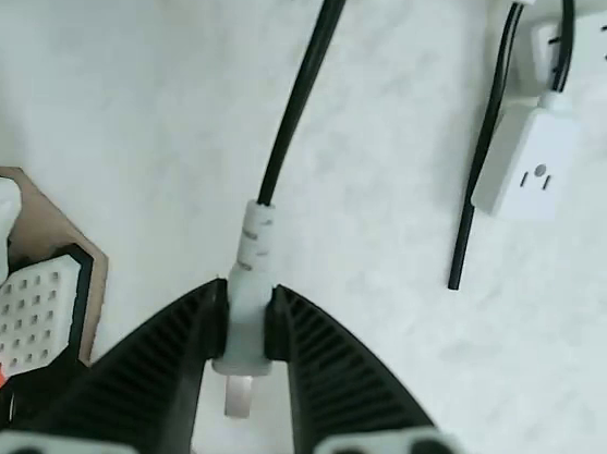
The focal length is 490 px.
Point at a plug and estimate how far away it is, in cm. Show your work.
Pixel: (523, 176)
Edges: (508, 218), (554, 92)
Apparent size = √((554 − 508)² + (218 − 92)²) = 134 px
Physical size ≈ 5.6 cm
Depth = focal length × physical size / apparent size = 490 × 5.6 / 134 = 20.5 cm
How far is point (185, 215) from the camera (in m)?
0.26
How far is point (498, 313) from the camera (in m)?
0.25
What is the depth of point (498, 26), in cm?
22.8
